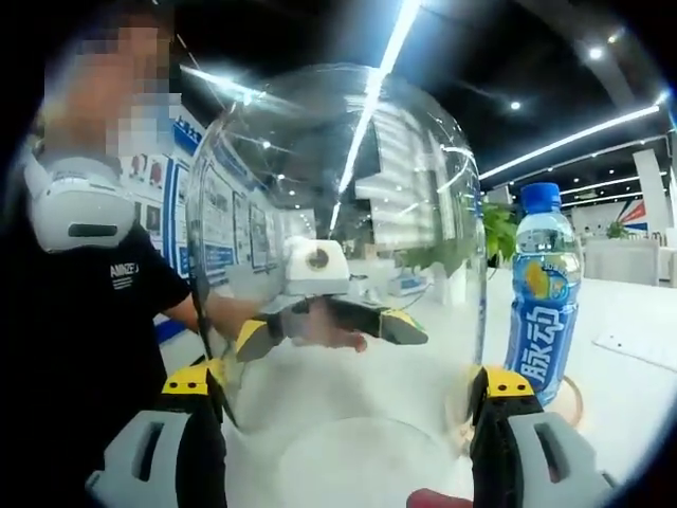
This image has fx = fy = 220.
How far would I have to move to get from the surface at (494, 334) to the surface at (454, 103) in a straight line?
Around 3.18 metres
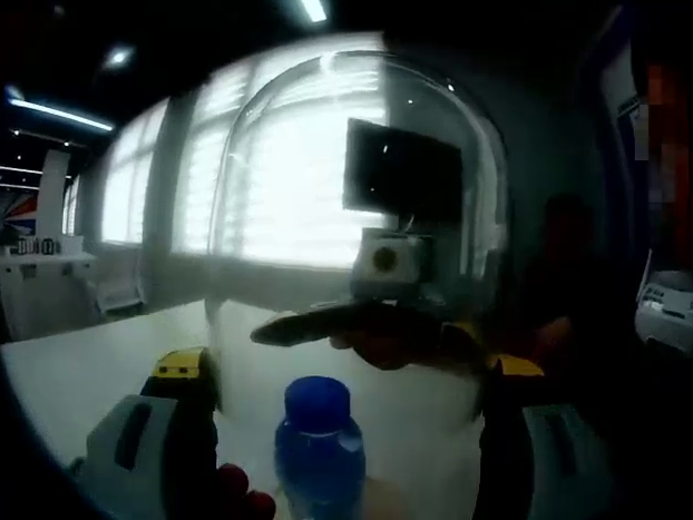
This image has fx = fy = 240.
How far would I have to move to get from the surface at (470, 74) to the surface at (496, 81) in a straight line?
Around 0.20 metres
